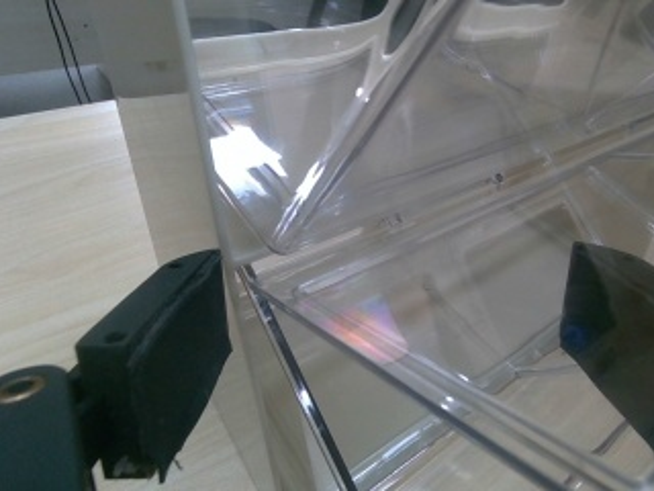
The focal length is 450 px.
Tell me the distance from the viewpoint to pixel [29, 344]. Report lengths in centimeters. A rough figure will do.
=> ~22 centimeters
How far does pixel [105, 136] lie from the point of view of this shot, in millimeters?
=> ~359 millimeters
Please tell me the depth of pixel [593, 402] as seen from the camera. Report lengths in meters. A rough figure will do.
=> ~0.22 meters
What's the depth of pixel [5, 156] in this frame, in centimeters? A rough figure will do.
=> ~33 centimeters
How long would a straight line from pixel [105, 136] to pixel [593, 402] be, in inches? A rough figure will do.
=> ~15 inches
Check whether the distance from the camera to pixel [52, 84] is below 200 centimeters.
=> Yep
